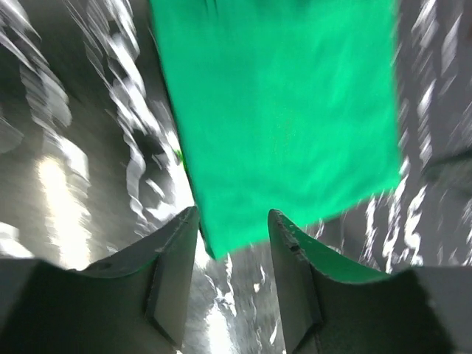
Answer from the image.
Is the green cloth near (281,85) within a radius of 10cm around the gripper fingertips? True or false?
False.
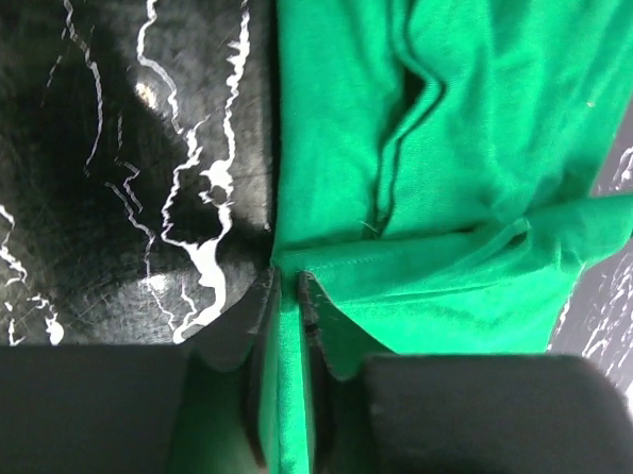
Is the green cloth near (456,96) within a radius of 6cm around the gripper fingertips? True or false?
False.
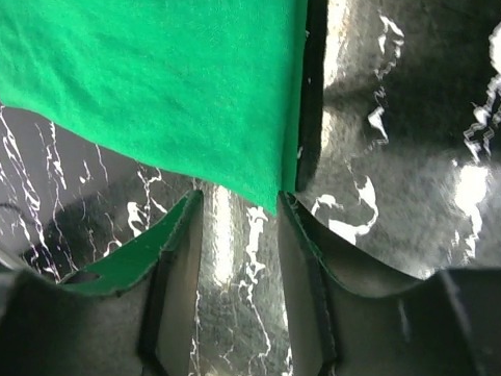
Is the green cloth near (142,15) within a radius of 21cm around the gripper fingertips? True or false?
True.
